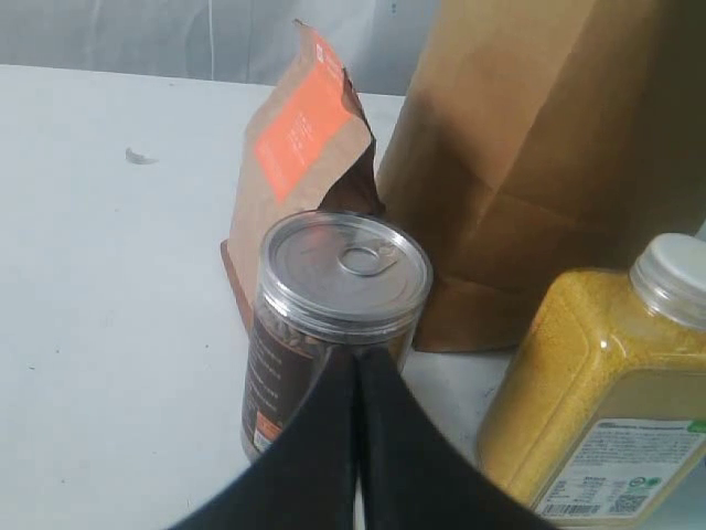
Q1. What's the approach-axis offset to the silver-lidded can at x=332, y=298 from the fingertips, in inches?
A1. Roughly 3.4 inches ahead of the tips.

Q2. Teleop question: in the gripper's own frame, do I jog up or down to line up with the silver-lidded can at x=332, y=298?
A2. The gripper should go down.

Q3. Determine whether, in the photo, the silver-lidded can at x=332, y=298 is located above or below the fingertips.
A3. In the photo, the silver-lidded can at x=332, y=298 is above the fingertips.

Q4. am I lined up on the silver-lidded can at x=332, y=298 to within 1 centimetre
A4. No.

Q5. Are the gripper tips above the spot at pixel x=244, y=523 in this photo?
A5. Yes.

